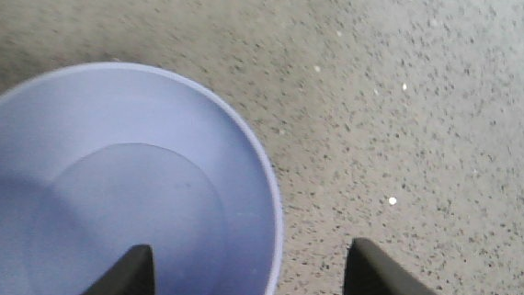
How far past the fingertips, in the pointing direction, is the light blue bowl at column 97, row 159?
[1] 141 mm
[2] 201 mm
1

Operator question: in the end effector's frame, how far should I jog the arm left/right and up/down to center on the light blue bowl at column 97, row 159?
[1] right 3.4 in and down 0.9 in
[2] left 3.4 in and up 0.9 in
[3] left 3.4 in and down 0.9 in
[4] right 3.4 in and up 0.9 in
3

